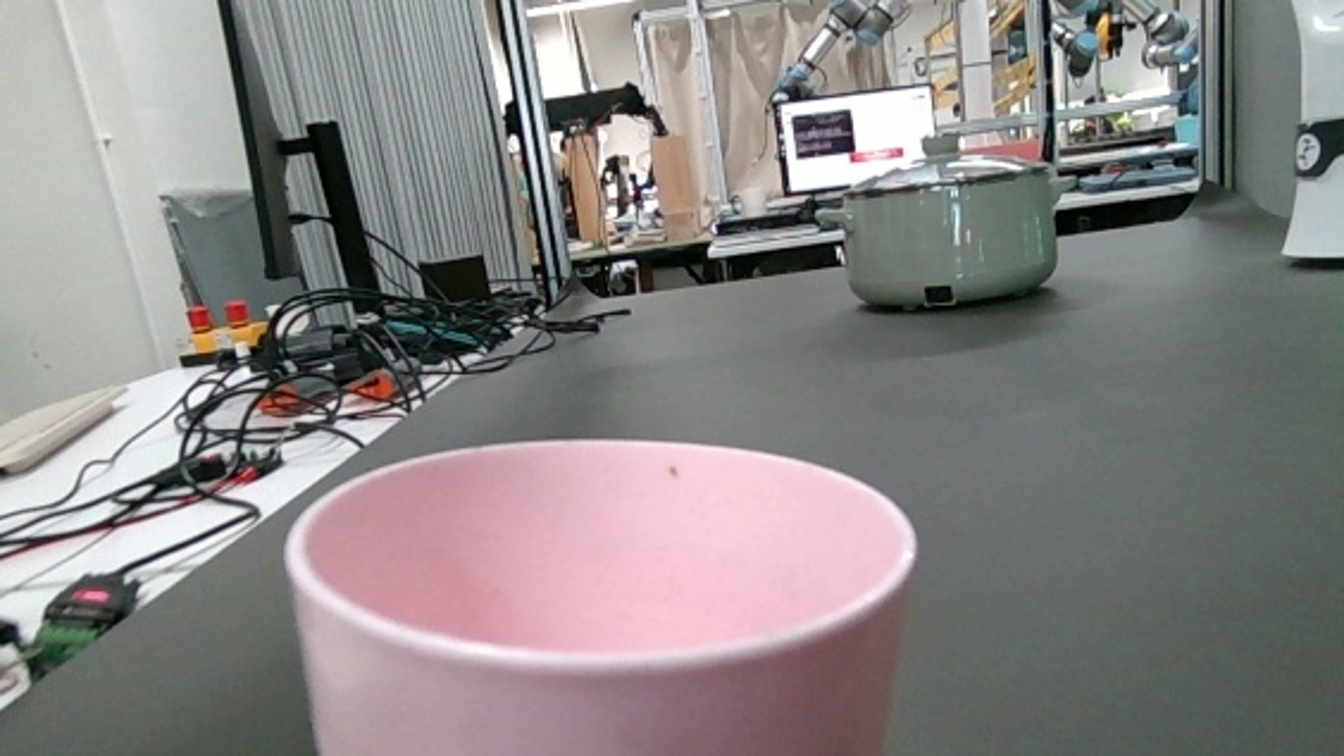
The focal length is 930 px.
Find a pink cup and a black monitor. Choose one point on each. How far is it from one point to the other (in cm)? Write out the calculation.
Pink cup: pixel (601, 664), depth ≈ 7.7 cm
Black monitor: pixel (268, 151), depth ≈ 104.2 cm
Gap in the image plane ≈ 58.1 cm
Depth gap = 104.2 - 7.7 = 96.5 cm
Straight-line distance = √(gap in the image plane² + depth gap²) = √(58.1² + 96.5²) = 112.6 cm
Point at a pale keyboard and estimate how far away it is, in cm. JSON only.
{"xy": [29, 437], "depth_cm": 98.2}
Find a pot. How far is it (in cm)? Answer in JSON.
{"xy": [947, 230], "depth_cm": 99.9}
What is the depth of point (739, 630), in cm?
13.6
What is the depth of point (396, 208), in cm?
276.2
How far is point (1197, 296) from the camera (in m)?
0.92
